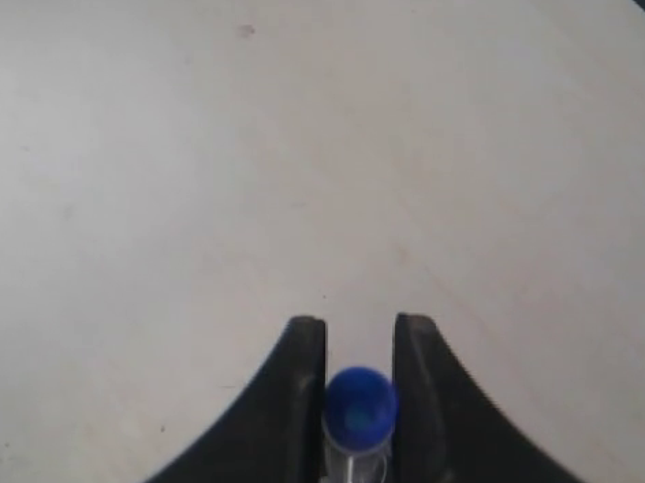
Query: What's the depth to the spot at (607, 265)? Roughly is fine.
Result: 308 mm
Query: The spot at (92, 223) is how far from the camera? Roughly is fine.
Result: 295 mm
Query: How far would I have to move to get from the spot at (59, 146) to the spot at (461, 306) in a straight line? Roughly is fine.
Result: 191 mm
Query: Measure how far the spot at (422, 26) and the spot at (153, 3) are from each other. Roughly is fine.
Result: 137 mm
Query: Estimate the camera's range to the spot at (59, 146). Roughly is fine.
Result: 305 mm
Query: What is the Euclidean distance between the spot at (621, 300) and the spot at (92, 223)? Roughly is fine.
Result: 236 mm
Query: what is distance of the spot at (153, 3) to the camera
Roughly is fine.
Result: 335 mm
